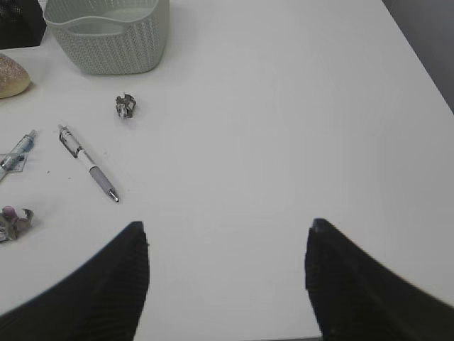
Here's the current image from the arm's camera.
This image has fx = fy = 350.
Operator: Should a rope on the sage-green basket at (109,37) be pulled rightwards to centre it in the frame? Answer in JSON.
Robot: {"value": "yes"}
Operator: Would a person facing the camera need to reach to their left to get the sage-green basket at (109,37)? Answer in JSON.
Robot: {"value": "no"}
